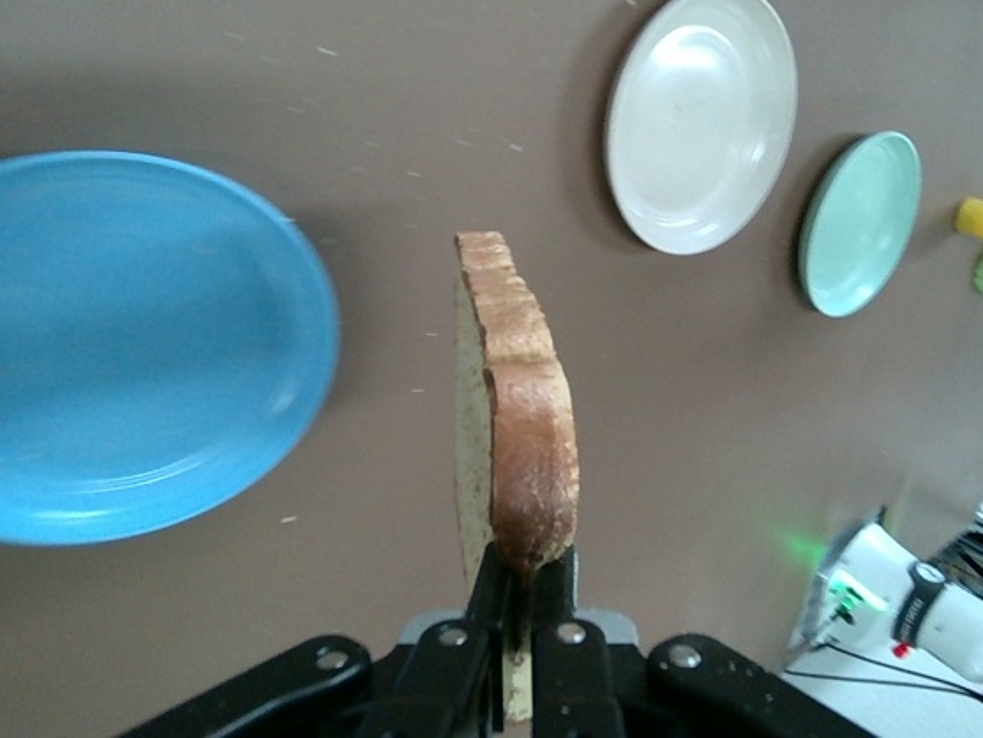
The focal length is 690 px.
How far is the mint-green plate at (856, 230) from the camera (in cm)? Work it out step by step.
True size ≈ 19.6 cm
Edge pixels: (824, 311), (895, 132)
Size in pixels = √((895 − 824)² + (311 − 132)²) = 193 px
Depth = focal length × true size ÷ size in pixels = 690 × 19.6 ÷ 193 = 70.1 cm
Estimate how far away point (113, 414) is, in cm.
34.4
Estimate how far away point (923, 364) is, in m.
1.04
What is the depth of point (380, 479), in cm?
47.6
